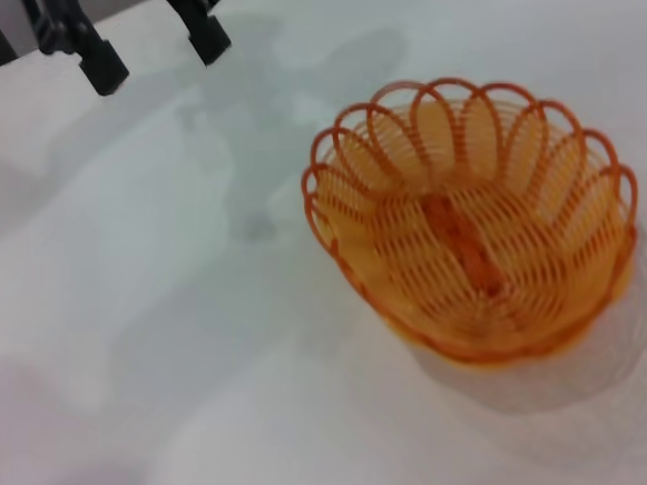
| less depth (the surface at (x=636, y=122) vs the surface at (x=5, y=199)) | surface at (x=636, y=122) |
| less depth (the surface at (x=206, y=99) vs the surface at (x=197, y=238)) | surface at (x=197, y=238) |
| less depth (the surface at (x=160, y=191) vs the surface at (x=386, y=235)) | surface at (x=386, y=235) |
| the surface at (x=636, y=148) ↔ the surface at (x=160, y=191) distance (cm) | 30 |
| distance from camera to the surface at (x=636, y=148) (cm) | 39 |
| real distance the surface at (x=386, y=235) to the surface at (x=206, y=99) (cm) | 25 |
